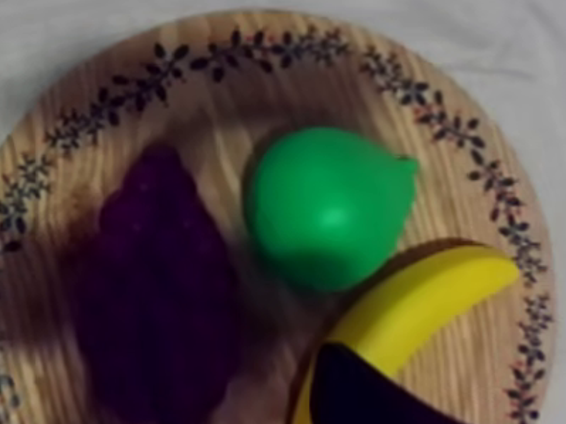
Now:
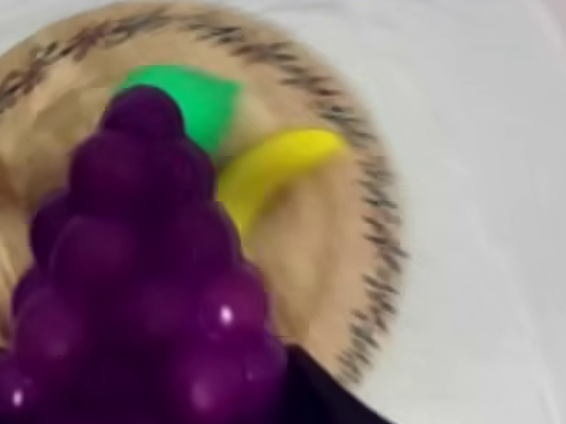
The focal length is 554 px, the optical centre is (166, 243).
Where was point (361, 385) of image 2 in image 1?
out of view
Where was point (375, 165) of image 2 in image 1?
[537, 304]
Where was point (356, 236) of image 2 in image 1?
[493, 382]
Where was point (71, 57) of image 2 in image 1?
[208, 72]
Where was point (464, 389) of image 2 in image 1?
out of view
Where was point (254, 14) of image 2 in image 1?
[449, 70]
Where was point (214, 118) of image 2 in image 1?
[393, 225]
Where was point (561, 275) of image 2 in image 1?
out of view
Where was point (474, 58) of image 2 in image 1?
out of view
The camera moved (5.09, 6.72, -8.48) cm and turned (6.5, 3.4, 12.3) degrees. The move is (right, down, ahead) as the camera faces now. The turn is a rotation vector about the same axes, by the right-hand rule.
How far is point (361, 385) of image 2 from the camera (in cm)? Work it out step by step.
Same point in image 1: out of view, so can't triangulate
Estimated depth ≈ 32.6 cm
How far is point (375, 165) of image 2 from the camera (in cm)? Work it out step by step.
Same point in image 1: (537, 304)
Lens distortion: too large to triangulate
Estimated depth ≈ 33.2 cm
